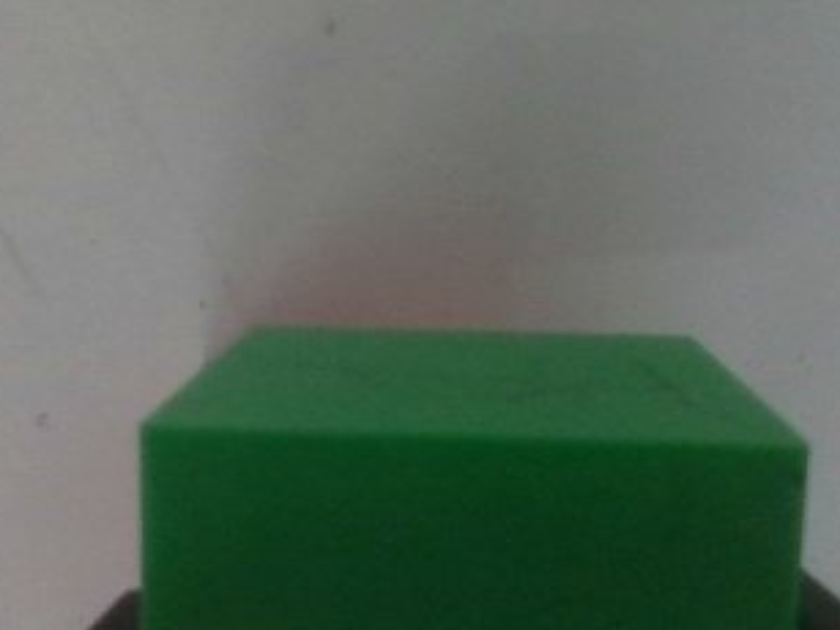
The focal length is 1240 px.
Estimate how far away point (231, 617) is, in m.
0.100
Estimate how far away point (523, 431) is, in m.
0.104
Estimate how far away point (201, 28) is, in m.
0.185
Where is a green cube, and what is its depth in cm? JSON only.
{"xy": [477, 516], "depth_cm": 10.1}
